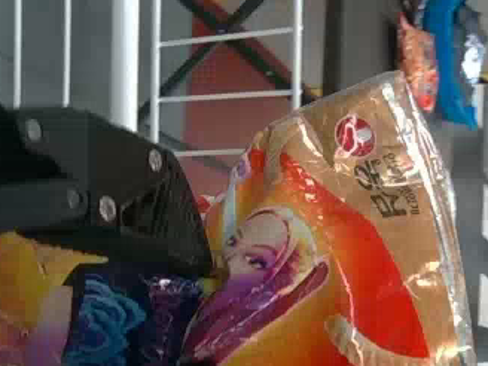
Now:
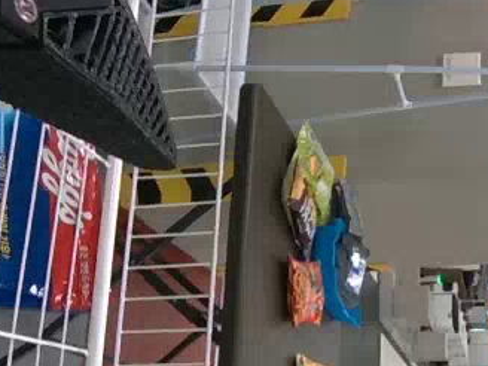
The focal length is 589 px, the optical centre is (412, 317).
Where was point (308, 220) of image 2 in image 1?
out of view
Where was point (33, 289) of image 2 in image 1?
out of view
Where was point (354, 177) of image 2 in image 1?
out of view
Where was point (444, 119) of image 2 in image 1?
out of view
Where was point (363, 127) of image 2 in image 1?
out of view
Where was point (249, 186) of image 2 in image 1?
out of view
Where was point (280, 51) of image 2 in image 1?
out of view
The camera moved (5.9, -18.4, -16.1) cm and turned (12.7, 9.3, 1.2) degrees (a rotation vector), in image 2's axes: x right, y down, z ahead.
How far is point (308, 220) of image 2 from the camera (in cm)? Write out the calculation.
Match in image 1: out of view, so can't triangulate
Depth: about 145.2 cm
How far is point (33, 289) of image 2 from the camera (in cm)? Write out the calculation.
Match in image 1: out of view, so can't triangulate
Depth: about 44.2 cm
